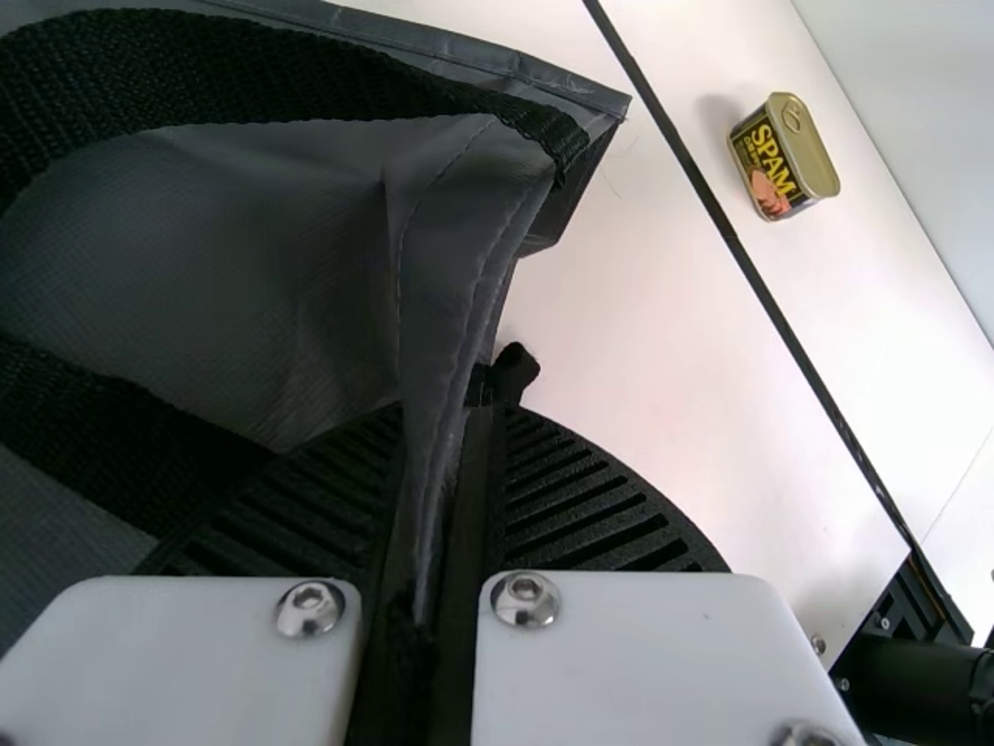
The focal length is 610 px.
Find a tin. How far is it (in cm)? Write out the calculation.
Position in the image: (778, 148)
Opposite edges: (759, 108), (803, 207)
Apparent size = √((803 − 759)² + (207 − 108)²) = 108 px
Physical size ≈ 8.4 cm
Depth = focal length × physical size / apparent size = 610 × 8.4 / 108 = 47.4 cm
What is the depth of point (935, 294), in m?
0.606
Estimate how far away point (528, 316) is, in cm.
35.6
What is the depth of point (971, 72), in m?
0.546
